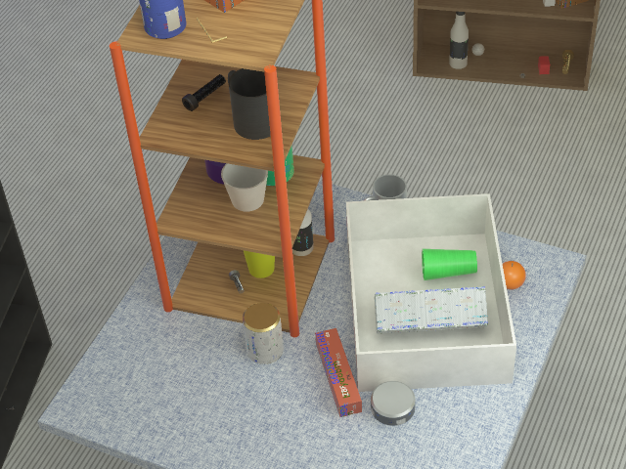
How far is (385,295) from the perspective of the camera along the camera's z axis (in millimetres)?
2557

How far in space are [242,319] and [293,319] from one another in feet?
0.416

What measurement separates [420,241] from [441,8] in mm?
1592

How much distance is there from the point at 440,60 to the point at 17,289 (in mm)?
1762

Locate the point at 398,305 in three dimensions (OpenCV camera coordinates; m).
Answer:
(0.168, 0.139, 2.554)

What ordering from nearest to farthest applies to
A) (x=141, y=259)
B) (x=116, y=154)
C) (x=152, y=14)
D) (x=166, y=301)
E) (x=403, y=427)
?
(x=152, y=14)
(x=403, y=427)
(x=166, y=301)
(x=141, y=259)
(x=116, y=154)

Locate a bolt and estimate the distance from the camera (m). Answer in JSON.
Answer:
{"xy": [202, 93], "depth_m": 2.403}

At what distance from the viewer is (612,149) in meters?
4.117

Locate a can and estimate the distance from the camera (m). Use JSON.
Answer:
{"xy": [392, 403], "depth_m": 2.461}

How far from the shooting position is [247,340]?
2.542 meters

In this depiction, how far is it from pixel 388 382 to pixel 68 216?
1.816m

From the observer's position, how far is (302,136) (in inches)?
166.47

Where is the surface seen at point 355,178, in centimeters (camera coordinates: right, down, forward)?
(13.4, -17.7, 408.5)

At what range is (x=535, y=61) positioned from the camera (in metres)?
4.409

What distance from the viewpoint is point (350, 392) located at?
8.130 feet

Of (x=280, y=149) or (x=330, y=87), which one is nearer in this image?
(x=280, y=149)

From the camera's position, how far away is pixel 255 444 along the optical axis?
245.4 centimetres

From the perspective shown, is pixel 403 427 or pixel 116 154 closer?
pixel 403 427

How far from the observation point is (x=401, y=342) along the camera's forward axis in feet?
8.525
